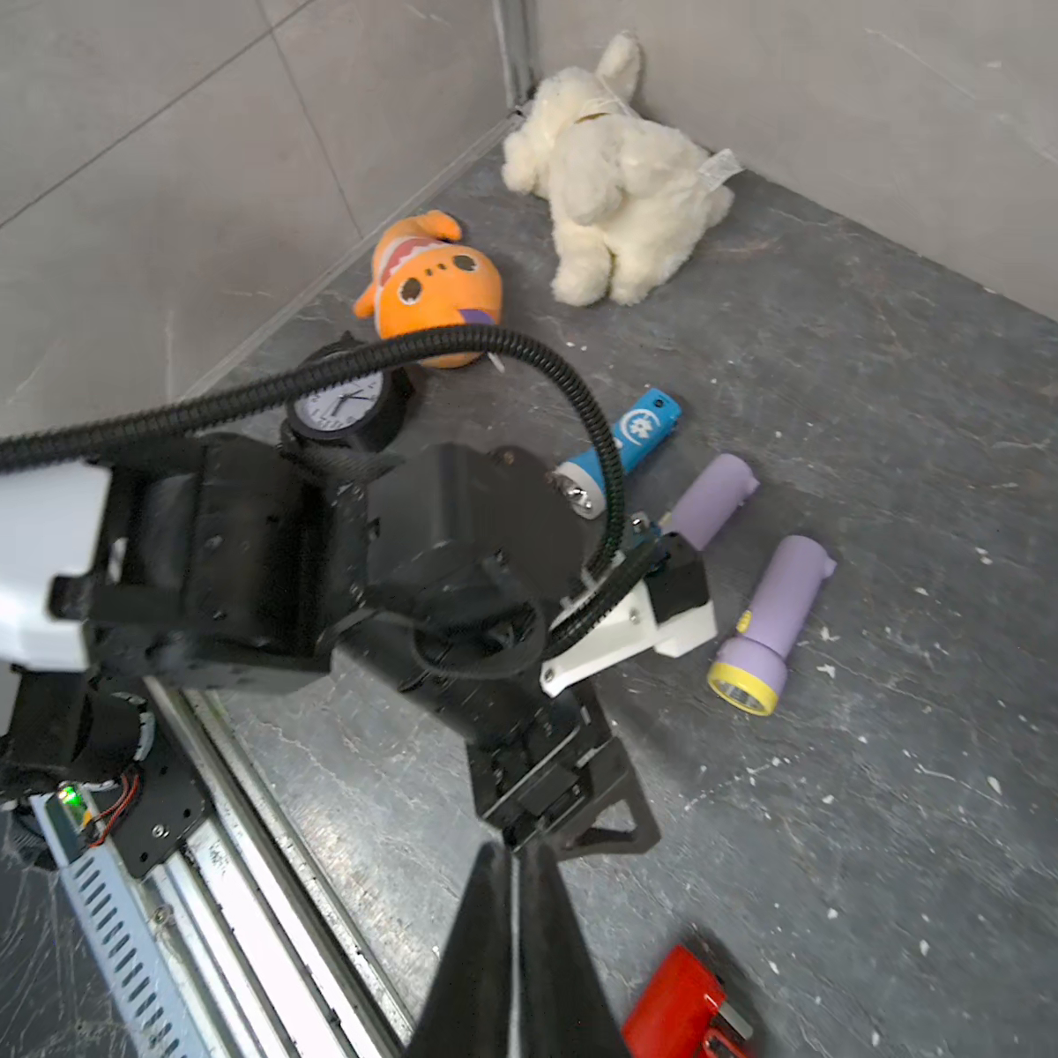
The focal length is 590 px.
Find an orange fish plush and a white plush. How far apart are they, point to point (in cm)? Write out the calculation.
Orange fish plush: pixel (437, 284), depth ≈ 50.3 cm
White plush: pixel (614, 167), depth ≈ 49.0 cm
Offset across the image ≈ 17.1 cm
Depth offset = 50.3 - 49.0 = 1.3 cm
Total distance = sqrt(offset across the image^2 + depth offset^2) = sqrt(17.1^2 + 1.3^2) = 17.1 cm
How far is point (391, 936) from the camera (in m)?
0.40
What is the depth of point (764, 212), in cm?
58.9
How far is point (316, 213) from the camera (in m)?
0.68
